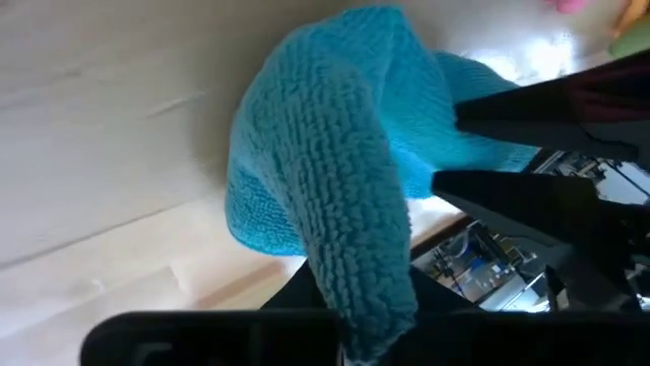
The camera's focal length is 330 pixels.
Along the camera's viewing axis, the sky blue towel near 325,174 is 7.0 centimetres out.
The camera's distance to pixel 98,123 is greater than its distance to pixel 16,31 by 2.4 centimetres.
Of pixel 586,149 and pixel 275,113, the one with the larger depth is pixel 586,149.
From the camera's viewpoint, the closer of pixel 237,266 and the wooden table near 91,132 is the wooden table near 91,132.
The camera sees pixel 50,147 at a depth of 8.5 centimetres.
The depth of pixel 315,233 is 6.9 centimetres.
